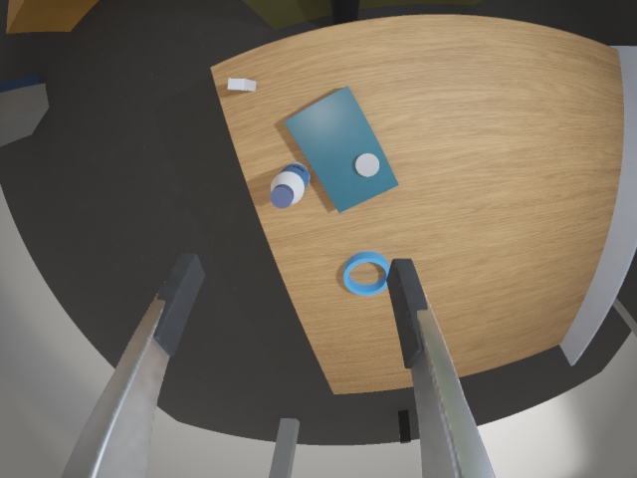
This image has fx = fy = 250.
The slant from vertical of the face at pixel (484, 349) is 90°.
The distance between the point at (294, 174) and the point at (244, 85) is 6.1 inches.
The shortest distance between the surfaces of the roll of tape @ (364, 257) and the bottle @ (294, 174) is 6.4 inches.
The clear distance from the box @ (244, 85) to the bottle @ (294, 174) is 5.4 inches.
